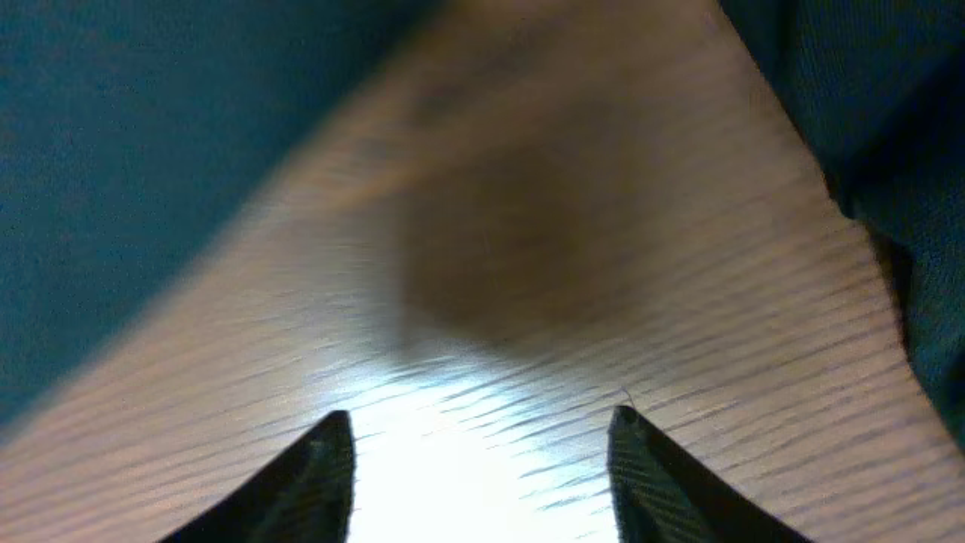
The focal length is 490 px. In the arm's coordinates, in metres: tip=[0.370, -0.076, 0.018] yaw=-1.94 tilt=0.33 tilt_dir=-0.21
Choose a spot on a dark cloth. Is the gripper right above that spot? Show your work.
Dark cloth: pixel (860, 59)
Spot straight below the gripper: (484, 396)
Error right in the picture ≈ 0.081 m
Error up in the picture ≈ 0.079 m
Picture right, in the arm's axes = (cos(yaw), sin(yaw)) = (cos(-1.94), sin(-1.94)) = (-0.361, -0.933)
Picture up, in the arm's axes = (-sin(yaw), cos(yaw)) = (0.933, -0.361)
Move = error right × picture right + error up × picture up = 0.081 × (-0.361, -0.933) + 0.079 × (0.933, -0.361) = (0.044, -0.104) m
Target = tip + move = (0.370, -0.076) + (0.044, -0.104) = (0.414, -0.180) m
Length of the move = √(0.044² + (-0.104)²) = 0.113 m
Lined up (within 0.02 m)? 0.113 ≥ 0.02, so no
